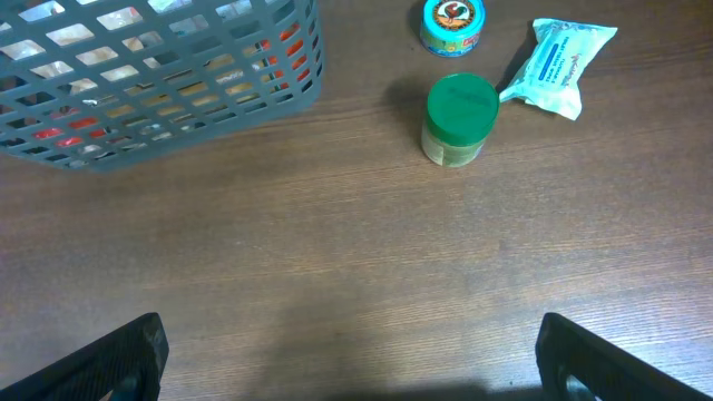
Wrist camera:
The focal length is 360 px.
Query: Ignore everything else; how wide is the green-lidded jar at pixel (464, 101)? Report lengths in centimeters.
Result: 6.1 cm
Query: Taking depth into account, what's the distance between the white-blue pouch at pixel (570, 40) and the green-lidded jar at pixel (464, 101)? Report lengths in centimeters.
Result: 17.2 cm
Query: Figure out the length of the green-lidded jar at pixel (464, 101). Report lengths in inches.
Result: 3.8 in
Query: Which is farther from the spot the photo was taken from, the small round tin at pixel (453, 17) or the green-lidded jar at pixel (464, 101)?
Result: the small round tin
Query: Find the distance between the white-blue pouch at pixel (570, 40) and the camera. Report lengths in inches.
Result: 15.6 in
